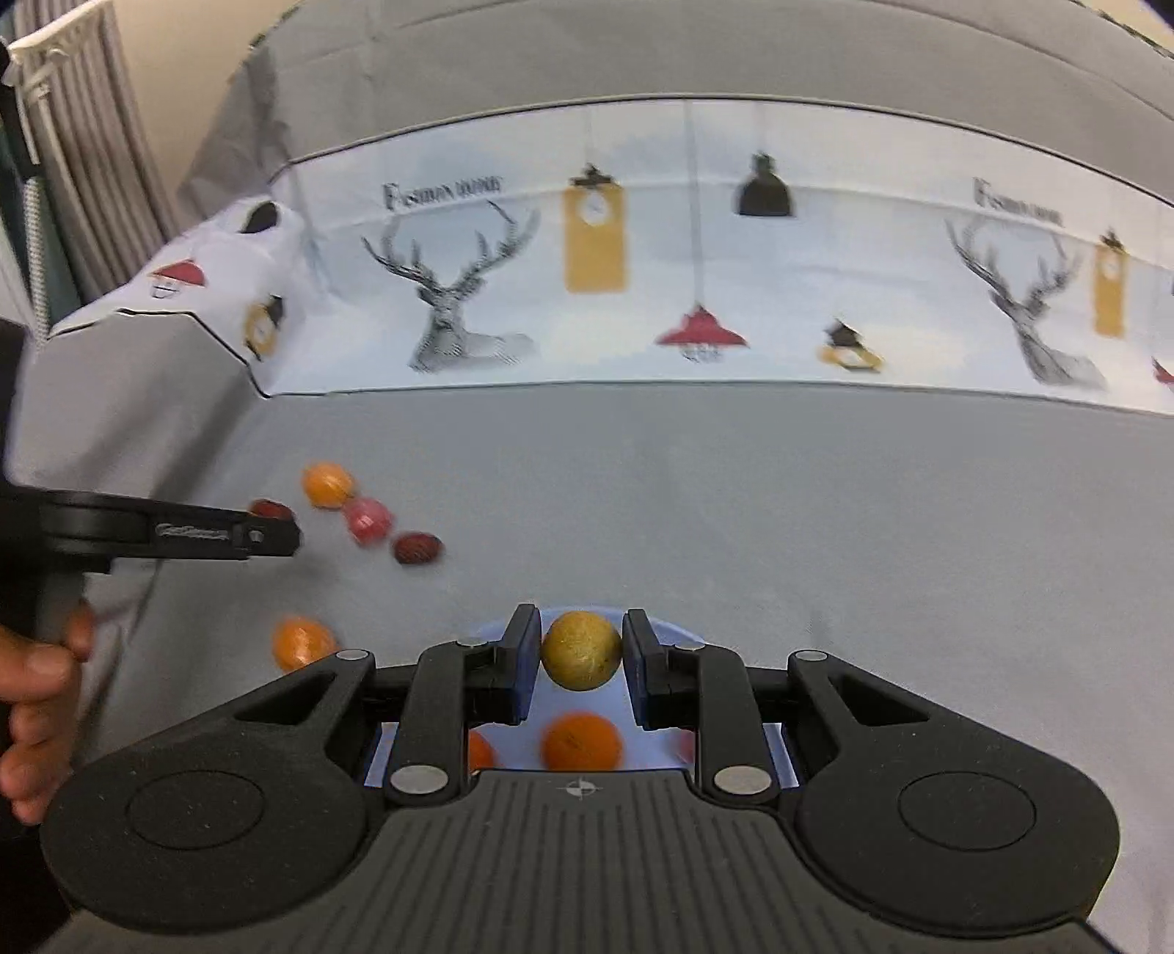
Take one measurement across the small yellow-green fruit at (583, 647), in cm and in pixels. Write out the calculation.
True span ≈ 2.1 cm
Edge pixels: (564, 687), (599, 616)
Span in the image = sqrt((599 - 564)^2 + (687 - 616)^2) = 79 px
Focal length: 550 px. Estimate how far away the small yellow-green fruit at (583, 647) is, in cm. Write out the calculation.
Depth = focal length * true span / span in the image = 550 * 2.1 / 79 = 14.6 cm
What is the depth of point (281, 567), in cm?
35.3
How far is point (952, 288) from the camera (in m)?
0.441
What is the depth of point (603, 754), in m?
0.221
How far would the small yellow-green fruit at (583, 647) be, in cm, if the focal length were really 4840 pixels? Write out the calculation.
Depth = focal length * true span / span in the image = 4840 * 2.1 / 79 = 128.7 cm
